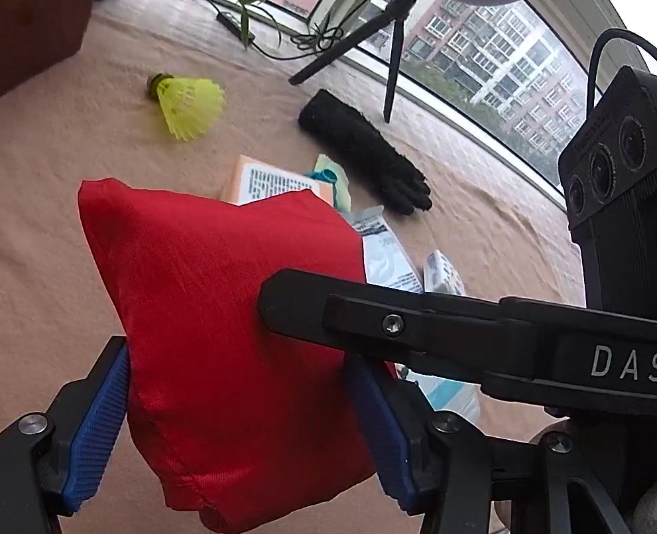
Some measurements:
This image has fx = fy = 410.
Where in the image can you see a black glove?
(364, 146)
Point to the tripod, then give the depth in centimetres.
(399, 9), 46 cm
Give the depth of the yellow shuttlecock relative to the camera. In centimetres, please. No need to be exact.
31
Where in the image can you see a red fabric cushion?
(231, 328)
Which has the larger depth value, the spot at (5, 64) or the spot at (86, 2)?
spot at (86, 2)
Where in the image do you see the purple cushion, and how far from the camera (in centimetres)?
no purple cushion in view
